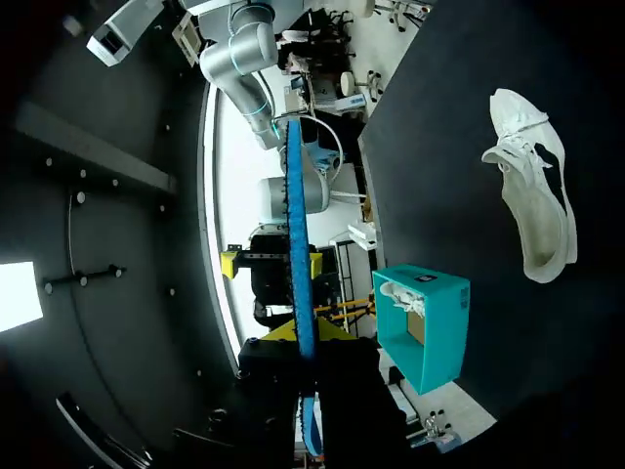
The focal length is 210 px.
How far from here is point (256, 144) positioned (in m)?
3.263

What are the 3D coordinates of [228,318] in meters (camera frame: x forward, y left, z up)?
(2.873, 1.286, -1.223)

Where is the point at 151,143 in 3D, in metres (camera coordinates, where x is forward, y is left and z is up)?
(2.325, 2.570, 1.561)

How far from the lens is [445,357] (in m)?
0.365

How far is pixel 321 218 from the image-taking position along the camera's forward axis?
10.660 feet

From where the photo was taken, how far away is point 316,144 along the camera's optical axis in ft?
6.220

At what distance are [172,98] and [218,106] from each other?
1.035 m

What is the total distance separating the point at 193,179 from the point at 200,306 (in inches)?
81.04

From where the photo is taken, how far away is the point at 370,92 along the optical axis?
2069mm

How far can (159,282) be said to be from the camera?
240.5 centimetres

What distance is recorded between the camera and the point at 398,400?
2170 mm

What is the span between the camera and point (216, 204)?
3.237 m

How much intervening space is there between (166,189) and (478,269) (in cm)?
332.9

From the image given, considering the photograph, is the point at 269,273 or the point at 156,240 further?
the point at 156,240

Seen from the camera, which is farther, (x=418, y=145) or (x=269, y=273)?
(x=418, y=145)

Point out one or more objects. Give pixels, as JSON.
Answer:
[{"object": "shoe", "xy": [536, 195]}, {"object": "insole", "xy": [298, 225]}]

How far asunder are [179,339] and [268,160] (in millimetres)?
3304

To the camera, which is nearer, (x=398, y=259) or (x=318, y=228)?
(x=398, y=259)
